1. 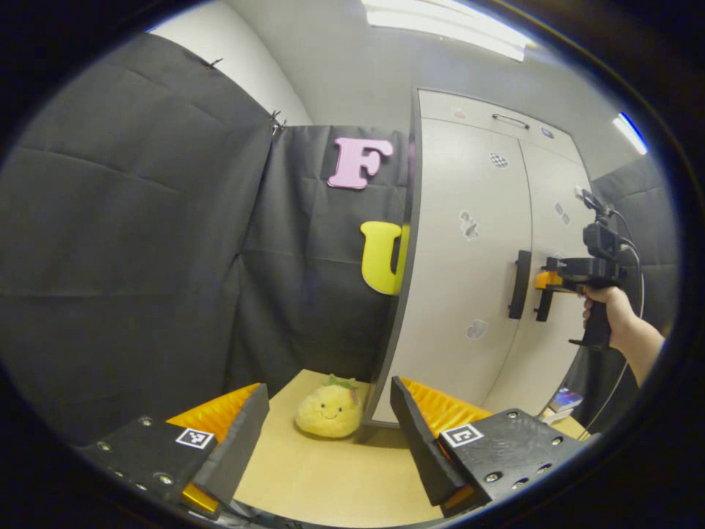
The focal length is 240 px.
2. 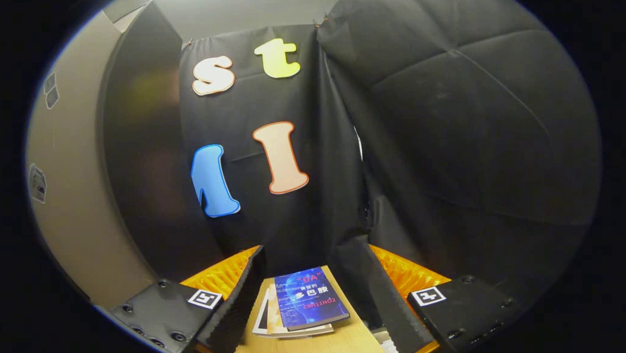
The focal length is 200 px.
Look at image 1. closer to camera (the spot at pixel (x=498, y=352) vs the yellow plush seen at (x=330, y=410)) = spot at pixel (x=498, y=352)
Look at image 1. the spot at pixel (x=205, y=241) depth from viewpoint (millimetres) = 730
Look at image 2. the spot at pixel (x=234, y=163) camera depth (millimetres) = 720
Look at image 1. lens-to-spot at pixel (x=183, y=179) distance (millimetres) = 575
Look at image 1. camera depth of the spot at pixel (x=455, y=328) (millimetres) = 437
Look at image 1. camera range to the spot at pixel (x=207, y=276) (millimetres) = 748
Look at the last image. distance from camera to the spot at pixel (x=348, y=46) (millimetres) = 541
